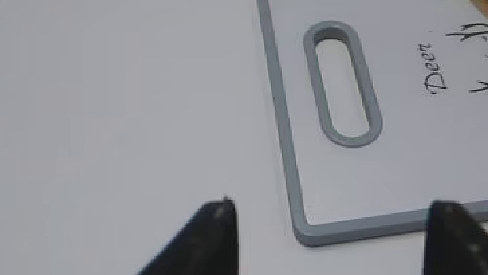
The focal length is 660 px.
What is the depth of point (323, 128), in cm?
41.6
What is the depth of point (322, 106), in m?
0.43
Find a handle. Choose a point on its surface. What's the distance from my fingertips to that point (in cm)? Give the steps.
Where the fingertips would meet: pixel (330, 255), depth ≈ 12.0 cm
Handle: pixel (325, 30), depth ≈ 47.6 cm
Ahead = object depth - fingertip depth = 47.6 - 12.0 = 35.6 cm
Right of the fingertips ≈ 0.3 cm
Down from the fingertips ≈ -6.7 cm
Straight-line distance = sqrt(ahead^2 + right^2 + down^2) = sqrt(35.6^2 + 0.3^2 + (-6.7)^2) = 36.2 cm
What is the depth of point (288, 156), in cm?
40.4
